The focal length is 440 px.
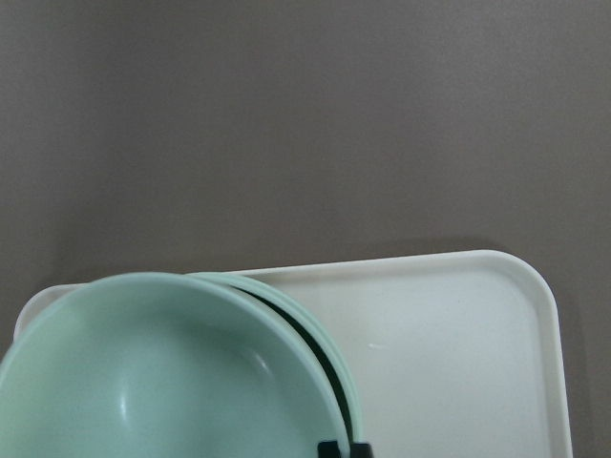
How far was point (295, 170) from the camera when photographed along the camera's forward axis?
0.254 metres

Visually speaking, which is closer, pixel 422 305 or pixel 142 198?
pixel 422 305

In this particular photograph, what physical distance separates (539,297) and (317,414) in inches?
5.07

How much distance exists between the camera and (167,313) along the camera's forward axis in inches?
8.20

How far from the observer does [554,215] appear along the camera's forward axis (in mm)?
232

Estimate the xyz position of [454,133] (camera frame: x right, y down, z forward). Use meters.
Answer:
(0.081, -0.052, 0.241)

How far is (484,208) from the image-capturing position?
0.779 ft

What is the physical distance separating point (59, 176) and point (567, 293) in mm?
303

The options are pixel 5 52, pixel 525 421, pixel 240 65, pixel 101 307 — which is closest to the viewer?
pixel 101 307

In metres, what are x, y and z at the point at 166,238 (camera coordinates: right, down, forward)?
(-0.084, 0.006, 0.265)

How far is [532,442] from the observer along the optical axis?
0.228 meters

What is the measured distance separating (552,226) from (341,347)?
0.129m

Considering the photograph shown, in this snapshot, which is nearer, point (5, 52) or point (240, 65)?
point (240, 65)

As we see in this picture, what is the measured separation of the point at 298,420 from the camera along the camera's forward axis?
207 mm

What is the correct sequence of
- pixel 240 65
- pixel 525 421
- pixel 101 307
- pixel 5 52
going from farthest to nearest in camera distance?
pixel 5 52
pixel 240 65
pixel 525 421
pixel 101 307

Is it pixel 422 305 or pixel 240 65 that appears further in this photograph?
pixel 240 65

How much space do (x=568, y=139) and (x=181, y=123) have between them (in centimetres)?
21.6

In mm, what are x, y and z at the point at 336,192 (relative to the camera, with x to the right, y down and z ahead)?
(17, -20, 250)

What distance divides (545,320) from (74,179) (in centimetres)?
28.4

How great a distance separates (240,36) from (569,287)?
23.0cm

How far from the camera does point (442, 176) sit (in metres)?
0.241

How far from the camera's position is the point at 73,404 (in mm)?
197

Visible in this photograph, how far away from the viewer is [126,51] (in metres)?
0.274
